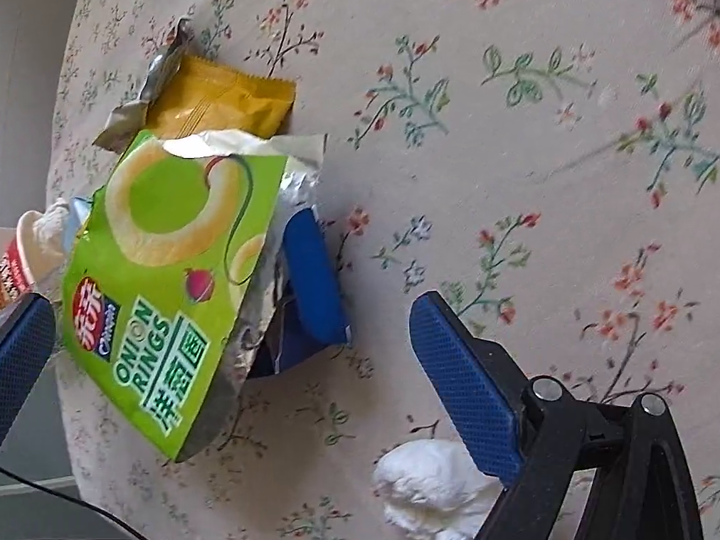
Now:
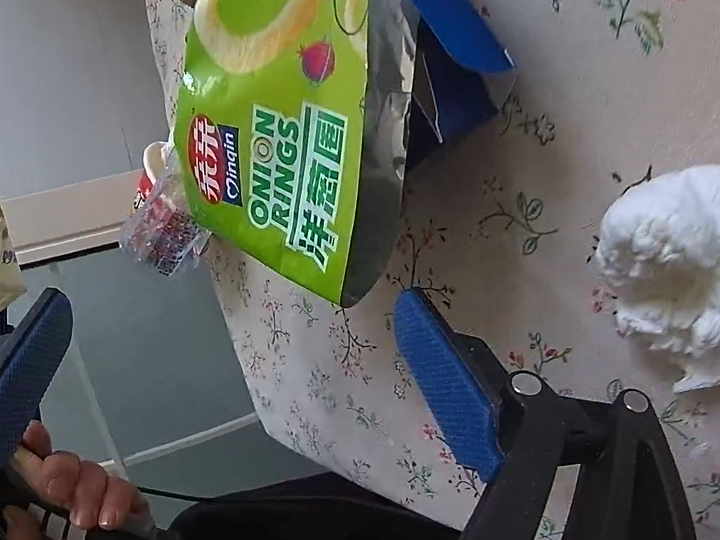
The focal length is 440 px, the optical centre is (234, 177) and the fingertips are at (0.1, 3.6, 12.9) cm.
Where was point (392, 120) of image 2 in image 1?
[243, 353]
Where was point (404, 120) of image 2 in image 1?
[254, 350]
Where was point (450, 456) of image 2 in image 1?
out of view
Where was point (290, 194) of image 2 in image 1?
[150, 372]
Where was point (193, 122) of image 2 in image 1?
[83, 280]
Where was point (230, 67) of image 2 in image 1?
[126, 250]
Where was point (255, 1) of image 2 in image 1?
[163, 205]
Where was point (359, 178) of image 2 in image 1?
[208, 389]
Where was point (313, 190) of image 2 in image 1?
[170, 377]
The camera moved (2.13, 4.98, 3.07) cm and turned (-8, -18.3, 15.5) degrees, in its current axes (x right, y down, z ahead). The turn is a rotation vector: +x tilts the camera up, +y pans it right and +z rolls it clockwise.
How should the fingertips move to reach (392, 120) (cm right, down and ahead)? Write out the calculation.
Same point in image 1: (243, 353)
Lens distortion: too large to triangulate
Depth ≈ 11.7 cm
Right of the camera ≈ 4.4 cm
Down from the camera ≈ -1.6 cm
Offset = (right, down, depth) - fingertips = (4.4, -1.6, 11.7) - (0.1, 3.6, 12.9) = (4.3, -5.2, -1.2) cm
Would the fingertips close on that exact spot? no
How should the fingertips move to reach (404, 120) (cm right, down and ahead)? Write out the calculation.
Same point in image 1: (254, 350)
Lens distortion: too large to triangulate
Depth ≈ 11.7 cm
Right of the camera ≈ 4.8 cm
Down from the camera ≈ -1.6 cm
Offset = (right, down, depth) - fingertips = (4.8, -1.6, 11.7) - (0.1, 3.6, 12.9) = (4.7, -5.2, -1.2) cm
Would the fingertips close on that exact spot? no
